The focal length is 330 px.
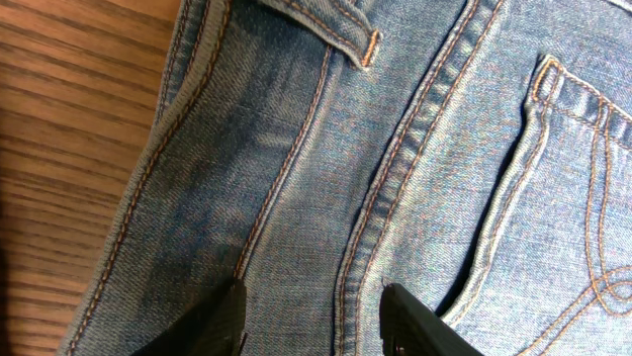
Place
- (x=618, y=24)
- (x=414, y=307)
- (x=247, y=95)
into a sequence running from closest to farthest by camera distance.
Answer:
(x=414, y=307), (x=247, y=95), (x=618, y=24)

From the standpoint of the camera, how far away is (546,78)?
12.6 centimetres

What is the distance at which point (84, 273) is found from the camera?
0.13 m

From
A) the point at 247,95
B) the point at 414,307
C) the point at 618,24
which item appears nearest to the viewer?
the point at 414,307

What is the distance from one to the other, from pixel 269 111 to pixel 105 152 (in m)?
0.07

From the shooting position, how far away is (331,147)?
0.382 ft

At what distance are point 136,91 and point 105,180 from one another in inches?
1.41

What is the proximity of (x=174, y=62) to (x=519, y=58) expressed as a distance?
4.96 inches

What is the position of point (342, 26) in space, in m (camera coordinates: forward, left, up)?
(0.107, -0.009, 0.049)

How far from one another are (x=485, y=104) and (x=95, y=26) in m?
0.14

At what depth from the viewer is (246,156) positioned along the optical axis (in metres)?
0.11

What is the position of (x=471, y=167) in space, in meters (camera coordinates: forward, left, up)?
(0.128, -0.061, 0.004)

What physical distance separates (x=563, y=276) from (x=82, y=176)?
0.680 feet

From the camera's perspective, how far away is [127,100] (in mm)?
117

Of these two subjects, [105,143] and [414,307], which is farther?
[105,143]

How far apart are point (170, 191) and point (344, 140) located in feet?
0.20

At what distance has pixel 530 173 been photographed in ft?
0.43

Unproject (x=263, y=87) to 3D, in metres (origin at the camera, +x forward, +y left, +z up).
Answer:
(0.105, 0.017, 0.029)

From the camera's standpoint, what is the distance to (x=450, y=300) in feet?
0.44

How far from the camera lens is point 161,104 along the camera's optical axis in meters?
0.12

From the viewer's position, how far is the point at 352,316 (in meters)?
0.13

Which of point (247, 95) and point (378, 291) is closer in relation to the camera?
point (247, 95)
